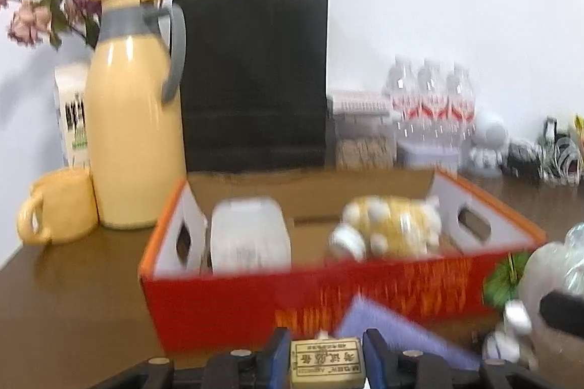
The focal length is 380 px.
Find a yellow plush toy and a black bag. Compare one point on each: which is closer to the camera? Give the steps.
Yellow plush toy: at (382, 227), depth: about 33.5 cm
Black bag: at (253, 81), depth: about 54.8 cm
Depths: 33.5 < 54.8
Closer: yellow plush toy
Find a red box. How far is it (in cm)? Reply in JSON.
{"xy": [199, 308], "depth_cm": 24.2}
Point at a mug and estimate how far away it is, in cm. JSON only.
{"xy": [62, 204], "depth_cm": 40.1}
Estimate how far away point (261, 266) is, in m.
0.289
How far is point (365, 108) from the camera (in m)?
0.553
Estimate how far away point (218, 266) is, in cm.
28.4
